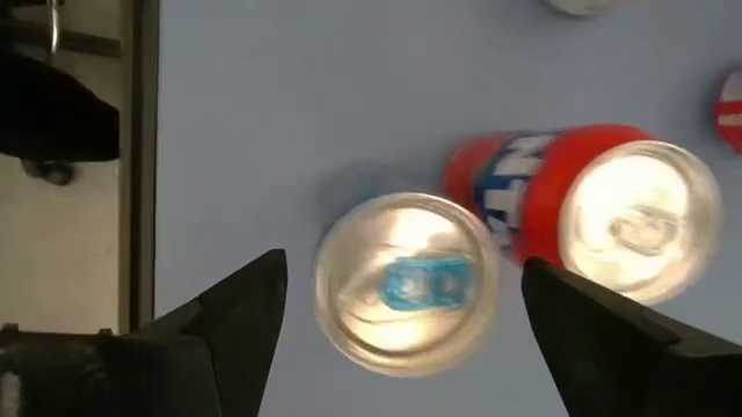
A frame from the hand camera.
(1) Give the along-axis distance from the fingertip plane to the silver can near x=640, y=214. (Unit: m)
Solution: Around 0.013 metres
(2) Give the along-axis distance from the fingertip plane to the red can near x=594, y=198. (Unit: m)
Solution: Around 0.012 metres
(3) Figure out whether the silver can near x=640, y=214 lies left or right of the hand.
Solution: Right
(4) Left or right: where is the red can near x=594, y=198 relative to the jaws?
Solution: Right
